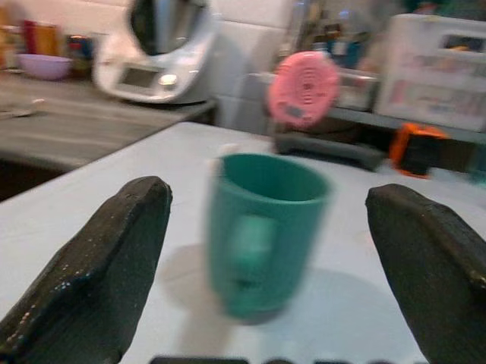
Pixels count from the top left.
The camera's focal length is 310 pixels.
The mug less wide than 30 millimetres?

Nope.

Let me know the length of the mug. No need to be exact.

118 millimetres.

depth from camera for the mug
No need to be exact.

166 millimetres.

